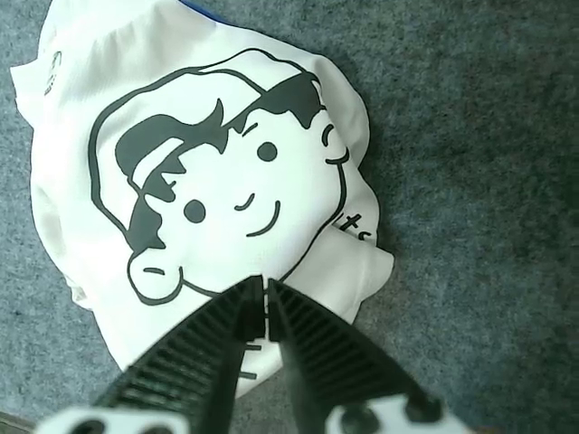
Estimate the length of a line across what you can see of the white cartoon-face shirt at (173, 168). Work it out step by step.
True span ≈ 18.6 cm
Edges: (31, 194), (368, 134)
Span in pixels = √((368 − 31)² + (194 − 134)²) = 342 px
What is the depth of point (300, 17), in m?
0.233
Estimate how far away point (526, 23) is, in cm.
21.3
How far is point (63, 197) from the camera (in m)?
0.205
